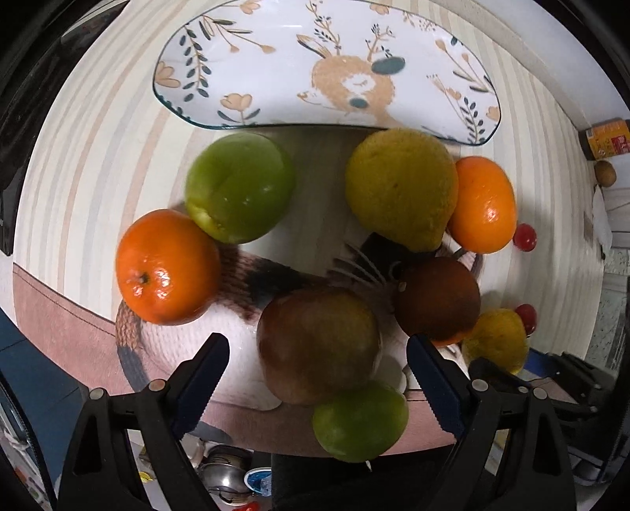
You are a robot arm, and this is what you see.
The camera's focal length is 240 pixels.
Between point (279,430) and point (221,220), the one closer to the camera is point (221,220).
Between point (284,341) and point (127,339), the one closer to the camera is point (284,341).
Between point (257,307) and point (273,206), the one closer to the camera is point (273,206).
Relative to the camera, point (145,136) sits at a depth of 12.5 centimeters.
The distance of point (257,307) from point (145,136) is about 15.3 centimeters.
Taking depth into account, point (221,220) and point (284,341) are 5.7 centimeters apart.
